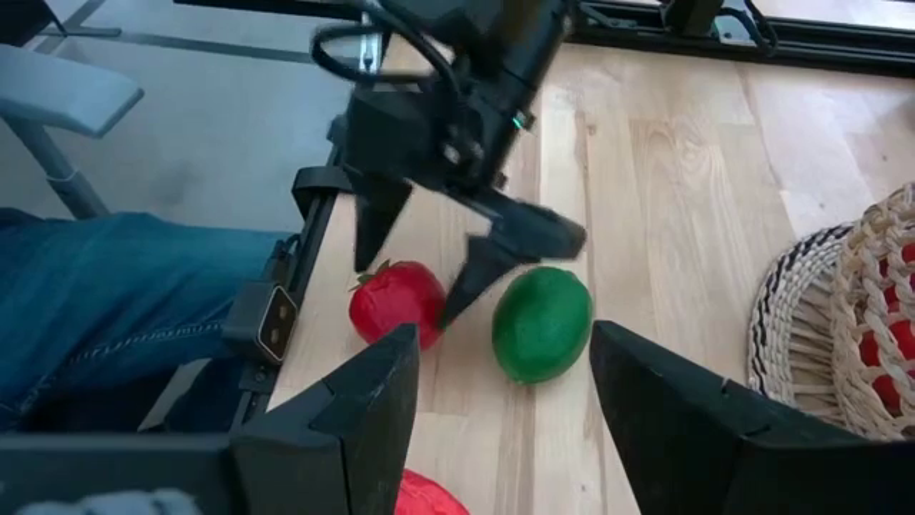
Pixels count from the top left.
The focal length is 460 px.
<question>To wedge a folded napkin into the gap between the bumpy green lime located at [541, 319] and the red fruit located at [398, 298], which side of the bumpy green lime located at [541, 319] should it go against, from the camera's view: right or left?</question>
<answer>left</answer>
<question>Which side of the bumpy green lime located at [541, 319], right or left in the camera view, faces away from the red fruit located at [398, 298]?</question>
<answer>right</answer>
